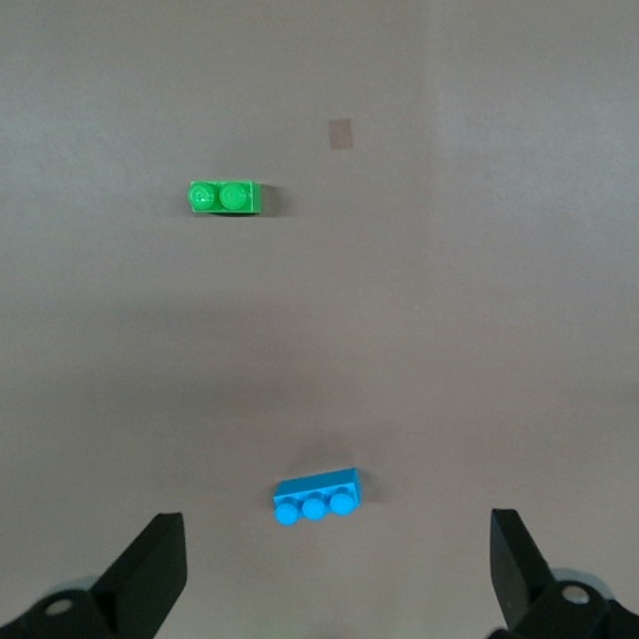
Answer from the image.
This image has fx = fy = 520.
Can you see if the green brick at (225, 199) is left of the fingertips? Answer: yes
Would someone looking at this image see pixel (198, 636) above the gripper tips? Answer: no
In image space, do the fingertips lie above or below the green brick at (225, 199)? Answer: below
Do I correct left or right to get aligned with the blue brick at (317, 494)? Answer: left
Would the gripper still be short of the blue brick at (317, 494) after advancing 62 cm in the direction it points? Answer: no
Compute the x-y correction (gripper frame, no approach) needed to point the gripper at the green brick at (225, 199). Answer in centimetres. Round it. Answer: left 14 cm and up 16 cm
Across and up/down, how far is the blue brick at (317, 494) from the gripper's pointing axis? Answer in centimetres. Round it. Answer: left 5 cm and down 16 cm
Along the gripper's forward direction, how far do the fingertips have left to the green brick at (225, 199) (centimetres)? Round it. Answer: 36 cm
